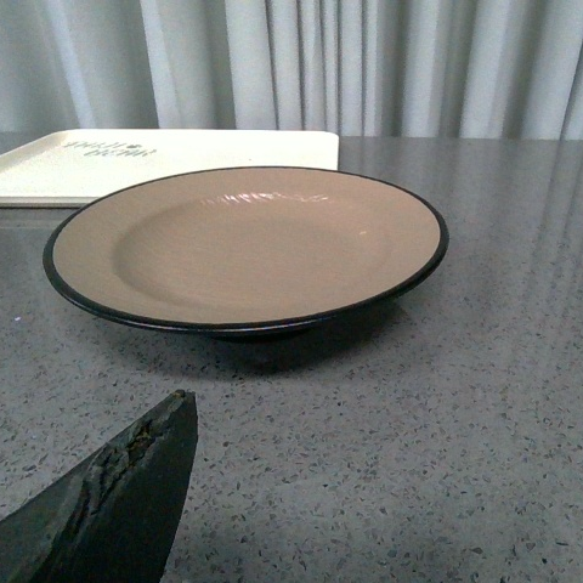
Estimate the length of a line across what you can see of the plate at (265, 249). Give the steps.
Real size ≈ 20.7 cm
Edge pixels: (45, 267), (447, 236)
Size in pixels = √((447 − 45)² + (267 − 236)²) = 403 px
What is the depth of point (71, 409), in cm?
21.7
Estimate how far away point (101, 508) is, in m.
0.069
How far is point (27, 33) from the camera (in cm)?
67.1
